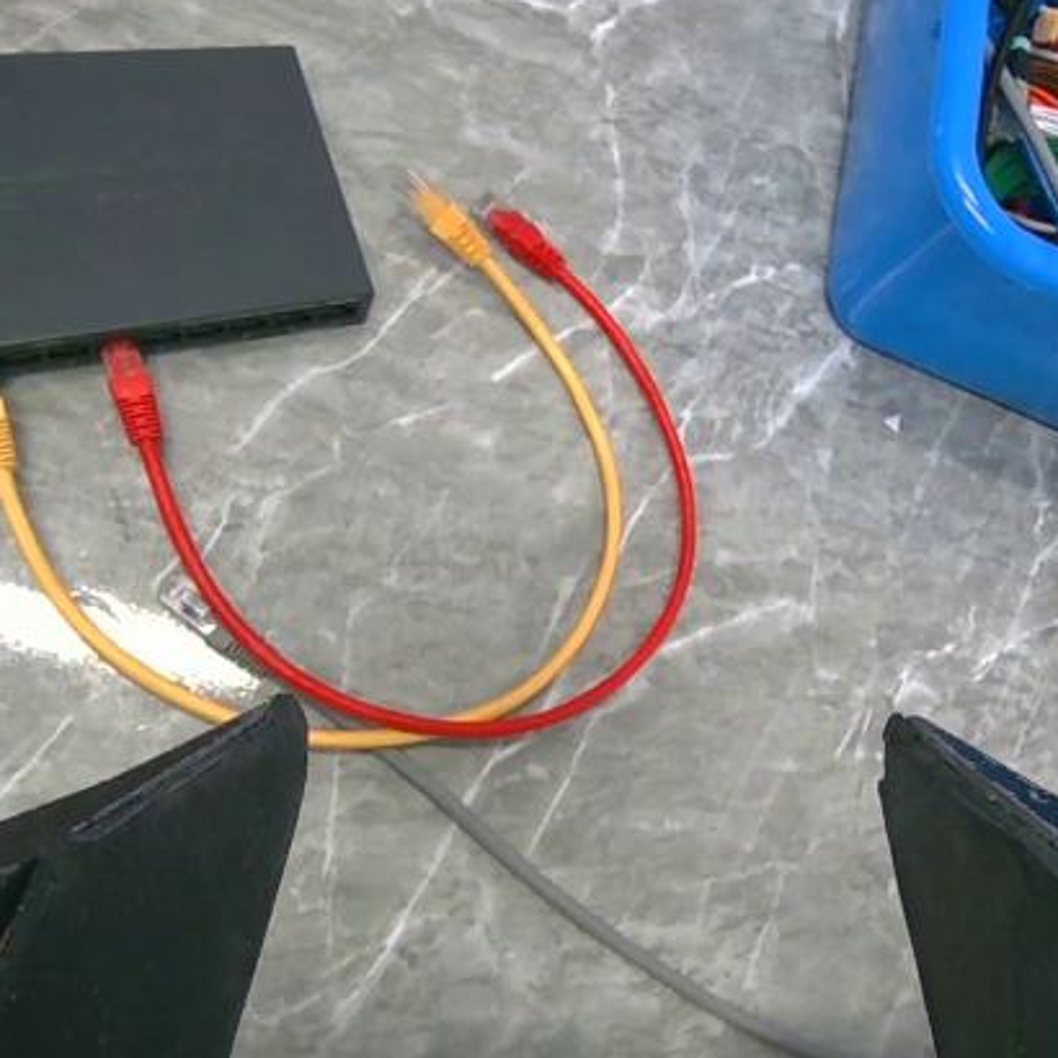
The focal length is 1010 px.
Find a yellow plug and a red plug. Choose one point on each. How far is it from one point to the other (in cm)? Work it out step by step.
Yellow plug: at (447, 220), depth ≈ 39.8 cm
Red plug: at (522, 238), depth ≈ 40.9 cm
Offset across the image ≈ 2.9 cm
Depth offset = 40.9 - 39.8 = 1.1 cm
Straight-line distance = √(offset across the image² + depth offset²) = √(2.9² + 1.1²) = 3.1 cm
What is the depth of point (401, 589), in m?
0.373
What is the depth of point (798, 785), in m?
0.425
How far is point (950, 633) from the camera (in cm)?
47.3
